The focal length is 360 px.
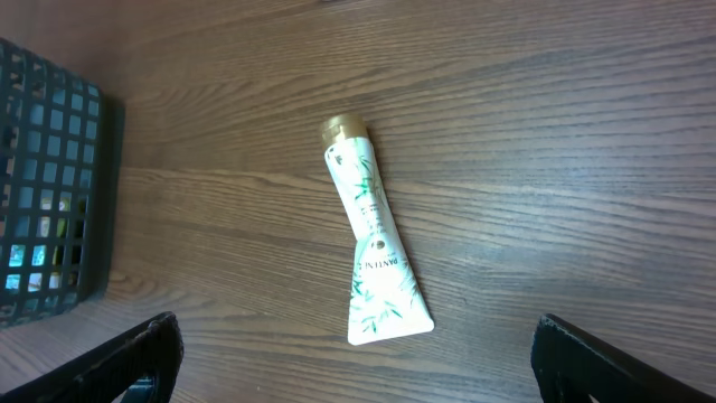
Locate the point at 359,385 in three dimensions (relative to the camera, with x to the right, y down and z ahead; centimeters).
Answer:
(0.5, 18.2, 35.4)

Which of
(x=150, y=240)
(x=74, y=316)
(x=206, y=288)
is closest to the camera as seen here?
(x=206, y=288)

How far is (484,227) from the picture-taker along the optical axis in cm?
32.0

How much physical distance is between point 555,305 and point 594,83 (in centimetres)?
18.4

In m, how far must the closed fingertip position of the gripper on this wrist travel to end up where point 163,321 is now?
0.047

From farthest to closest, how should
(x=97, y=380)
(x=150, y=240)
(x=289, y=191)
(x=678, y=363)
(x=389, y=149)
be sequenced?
(x=150, y=240), (x=289, y=191), (x=389, y=149), (x=678, y=363), (x=97, y=380)

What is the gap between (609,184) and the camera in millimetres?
283

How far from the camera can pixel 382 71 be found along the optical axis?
0.386 meters

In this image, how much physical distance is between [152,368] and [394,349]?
293 mm

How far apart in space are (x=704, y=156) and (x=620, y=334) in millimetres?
143

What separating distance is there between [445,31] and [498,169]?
0.491 ft

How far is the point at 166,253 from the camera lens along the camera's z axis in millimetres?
500

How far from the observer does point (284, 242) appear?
0.414 m

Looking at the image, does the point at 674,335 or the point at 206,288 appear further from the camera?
the point at 206,288

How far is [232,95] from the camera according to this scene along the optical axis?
482 mm

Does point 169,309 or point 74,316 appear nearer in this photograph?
point 169,309

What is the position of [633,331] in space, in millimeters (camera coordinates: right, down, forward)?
(206, 98, 265)

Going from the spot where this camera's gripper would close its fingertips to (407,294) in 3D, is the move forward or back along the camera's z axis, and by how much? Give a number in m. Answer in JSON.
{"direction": "forward", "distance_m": 0.222}

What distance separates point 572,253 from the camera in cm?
28.9

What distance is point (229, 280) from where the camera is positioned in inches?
17.47

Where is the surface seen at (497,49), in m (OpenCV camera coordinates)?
(0.132, -0.139, 0.335)

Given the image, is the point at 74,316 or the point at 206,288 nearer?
the point at 206,288

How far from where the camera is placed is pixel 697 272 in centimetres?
25.4

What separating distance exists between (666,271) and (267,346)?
37.3 cm

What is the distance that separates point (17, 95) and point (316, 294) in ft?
1.481

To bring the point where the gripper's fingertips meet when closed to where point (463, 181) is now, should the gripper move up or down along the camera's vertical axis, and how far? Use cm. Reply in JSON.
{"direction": "up", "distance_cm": 5.1}

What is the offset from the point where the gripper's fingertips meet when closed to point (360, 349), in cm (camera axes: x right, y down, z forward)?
(0.6, 11.3, 26.3)
